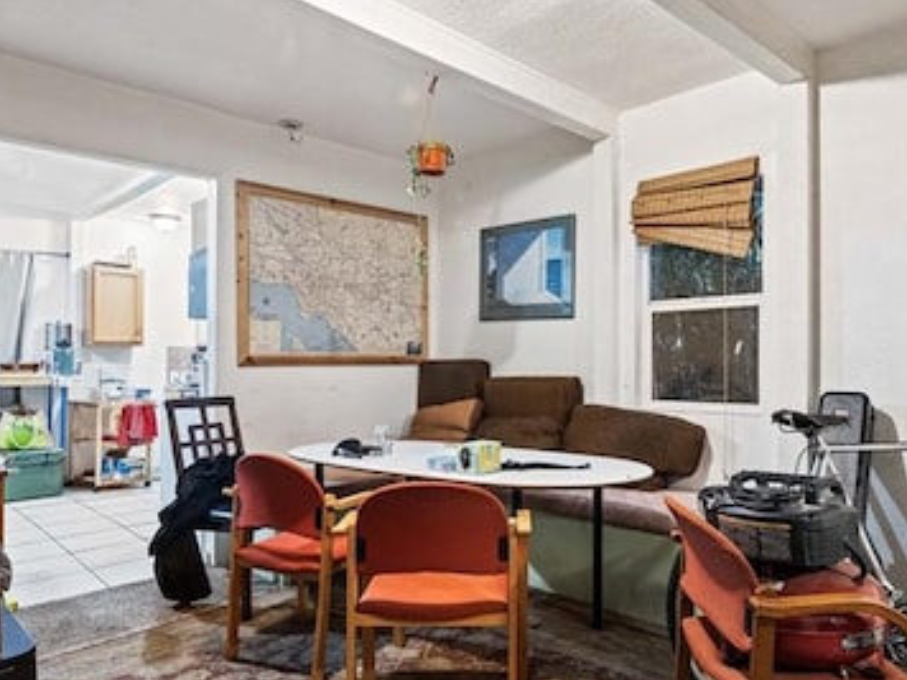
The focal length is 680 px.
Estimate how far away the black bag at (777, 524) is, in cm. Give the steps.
Opposite edges: (699, 506), (858, 519)
Actual span ~ 39.1 cm
Span in pixels = sqrt((858 - 699)**2 + (519 - 506)**2) = 160 px
Distance = focal length * actual span / span in pixels = 680 * 39.1 / 160 = 166.2 cm
